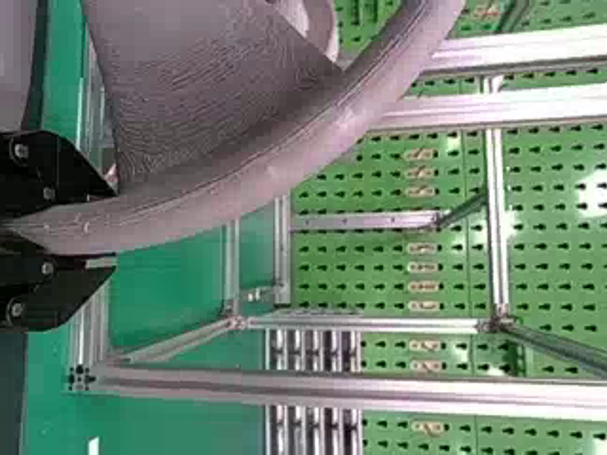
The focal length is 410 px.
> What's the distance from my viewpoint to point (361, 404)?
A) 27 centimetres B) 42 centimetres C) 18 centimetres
A)
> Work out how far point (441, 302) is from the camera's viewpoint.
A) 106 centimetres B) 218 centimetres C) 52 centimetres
A)
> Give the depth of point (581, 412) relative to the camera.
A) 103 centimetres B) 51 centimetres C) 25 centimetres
C)
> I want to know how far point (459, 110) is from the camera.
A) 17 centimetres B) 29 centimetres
B)
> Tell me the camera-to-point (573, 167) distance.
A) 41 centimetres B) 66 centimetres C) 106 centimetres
C)
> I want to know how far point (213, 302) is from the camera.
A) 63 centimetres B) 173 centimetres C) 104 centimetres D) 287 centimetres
A)
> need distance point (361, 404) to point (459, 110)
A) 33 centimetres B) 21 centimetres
B)
